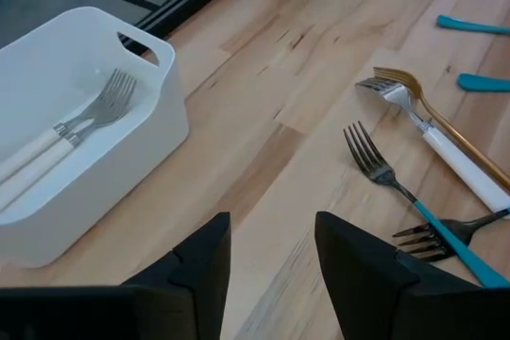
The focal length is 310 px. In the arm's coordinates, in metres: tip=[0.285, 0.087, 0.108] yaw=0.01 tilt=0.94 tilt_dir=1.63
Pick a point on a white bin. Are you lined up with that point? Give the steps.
White bin: at (33, 84)
Going straight down, the gripper lands at: (273, 297)
Gap right in the picture ≈ -0.207 m
Gap up in the picture ≈ 0.174 m
Picture right, in the arm's axes = (cos(yaw), sin(yaw)) = (cos(0.01), sin(0.01)) = (1.000, 0.010)
Picture up, in the arm's axes = (-sin(yaw), cos(yaw)) = (-0.010, 1.000)
Move = gap right · picture right + gap up · picture up = -0.207 · (1.000, 0.010) + 0.174 · (-0.010, 1.000) = (-0.209, 0.172) m
Target = tip + move = (0.285, 0.087) + (-0.209, 0.172) = (0.076, 0.259) m
Length of the move = √((-0.209)² + 0.172²) = 0.271 m
Lined up (within 0.02 m)? 0.271 ≥ 0.02, so no
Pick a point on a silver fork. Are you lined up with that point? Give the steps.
Silver fork: at (392, 91)
Going straight down, the gripper lands at: (273, 297)
Gap right in the picture ≈ 0.114 m
Gap up in the picture ≈ 0.165 m
Picture right, in the arm's axes = (cos(yaw), sin(yaw)) = (cos(0.01), sin(0.01)) = (1.000, 0.010)
Picture up, in the arm's axes = (-sin(yaw), cos(yaw)) = (-0.010, 1.000)
Move = gap right · picture right + gap up · picture up = 0.114 · (1.000, 0.010) + 0.165 · (-0.010, 1.000) = (0.112, 0.166) m
Target = tip + move = (0.285, 0.087) + (0.112, 0.166) = (0.397, 0.253) m
Length of the move = √(0.112² + 0.166²) = 0.200 m
Lined up (within 0.02 m)? 0.200 ≥ 0.02, so no
